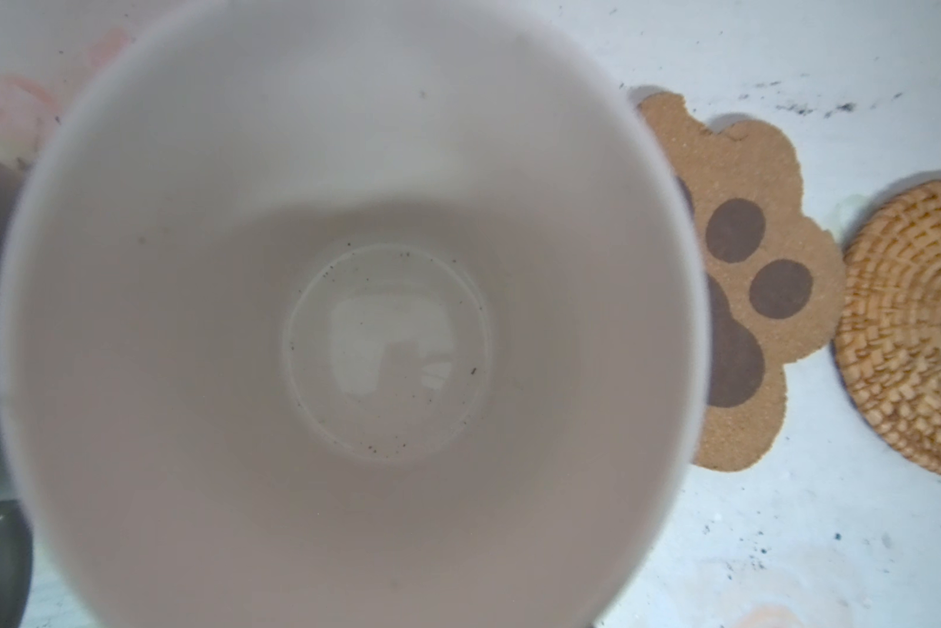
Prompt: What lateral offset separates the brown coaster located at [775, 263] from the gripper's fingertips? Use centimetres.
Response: right by 13.0 cm

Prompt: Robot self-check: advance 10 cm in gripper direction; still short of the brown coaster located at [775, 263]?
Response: nope

